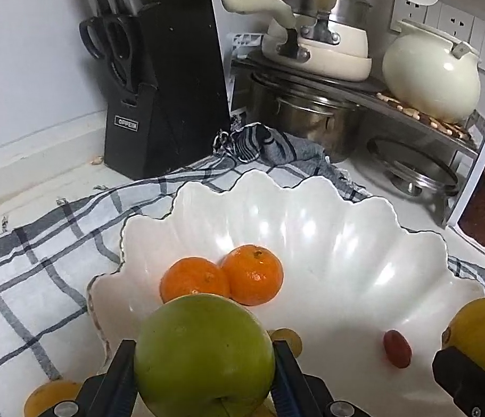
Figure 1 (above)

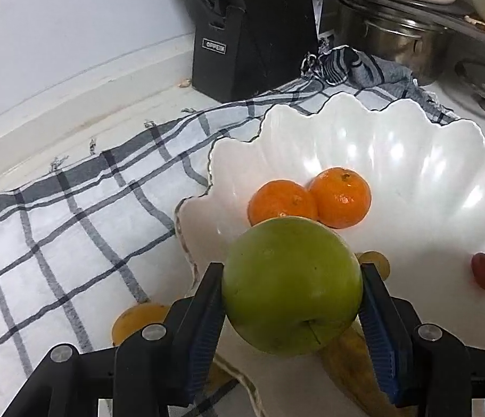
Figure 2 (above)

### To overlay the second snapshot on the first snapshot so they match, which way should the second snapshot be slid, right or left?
left

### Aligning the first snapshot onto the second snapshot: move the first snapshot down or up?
up

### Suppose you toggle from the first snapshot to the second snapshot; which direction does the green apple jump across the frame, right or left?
right

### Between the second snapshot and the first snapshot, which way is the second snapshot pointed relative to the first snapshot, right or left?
left

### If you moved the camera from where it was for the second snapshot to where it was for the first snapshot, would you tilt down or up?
up

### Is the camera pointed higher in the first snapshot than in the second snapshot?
yes

